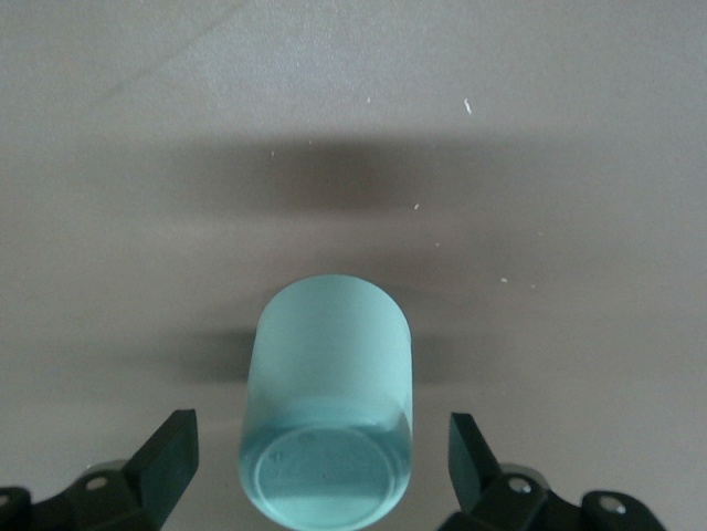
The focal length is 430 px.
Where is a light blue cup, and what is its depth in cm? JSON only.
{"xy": [327, 437], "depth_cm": 12.6}
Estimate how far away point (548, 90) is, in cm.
17.1
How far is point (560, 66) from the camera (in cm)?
16.8
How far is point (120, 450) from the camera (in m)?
0.23
